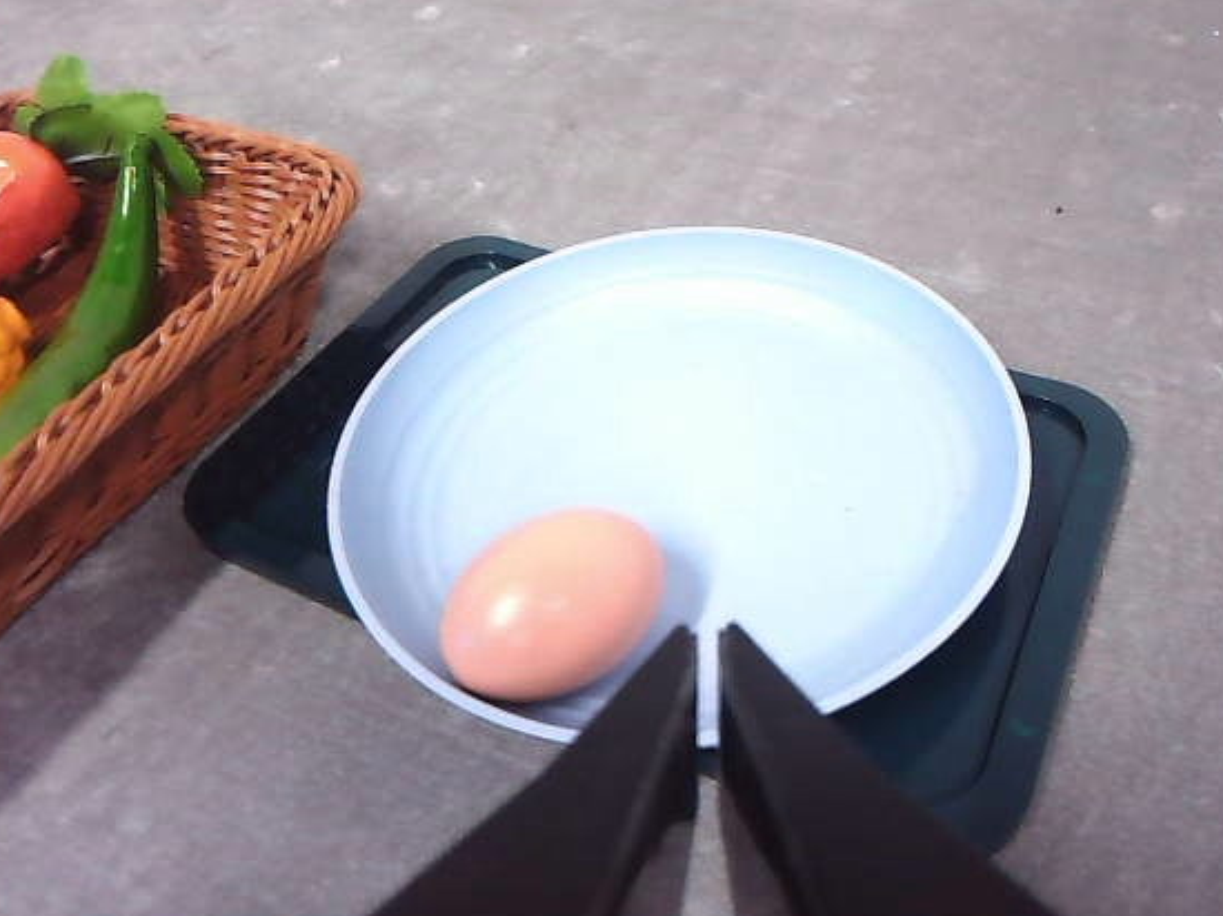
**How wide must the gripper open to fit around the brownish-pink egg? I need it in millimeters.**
60

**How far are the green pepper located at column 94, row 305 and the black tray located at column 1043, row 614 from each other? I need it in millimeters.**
319

